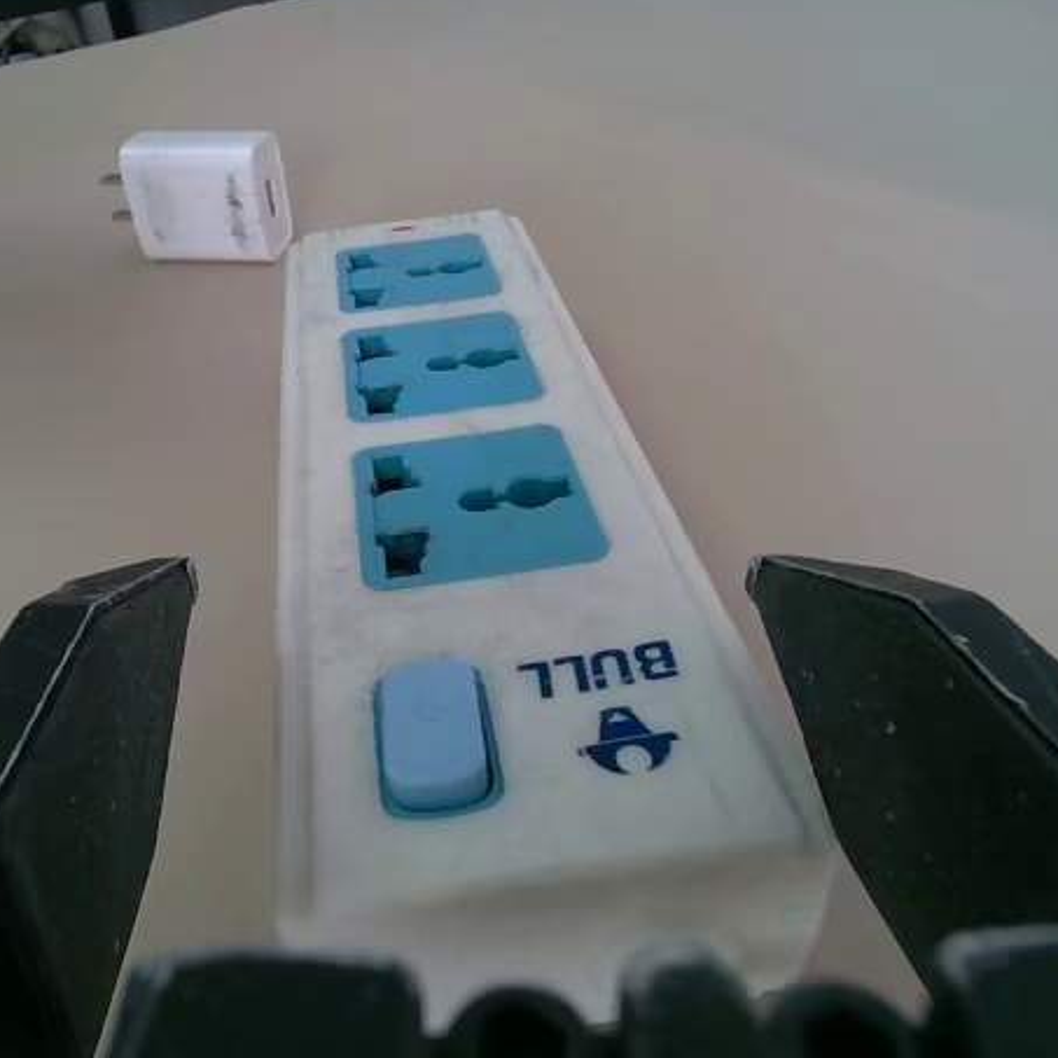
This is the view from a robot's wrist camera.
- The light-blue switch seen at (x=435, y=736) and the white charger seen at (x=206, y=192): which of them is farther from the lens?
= white charger
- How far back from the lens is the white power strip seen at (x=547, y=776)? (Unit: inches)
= 3.6
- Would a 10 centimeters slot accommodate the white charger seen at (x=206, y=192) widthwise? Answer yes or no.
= Yes
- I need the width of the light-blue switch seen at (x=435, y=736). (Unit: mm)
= 12
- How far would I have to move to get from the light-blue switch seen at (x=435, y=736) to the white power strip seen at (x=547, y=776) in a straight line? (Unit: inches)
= 0.5
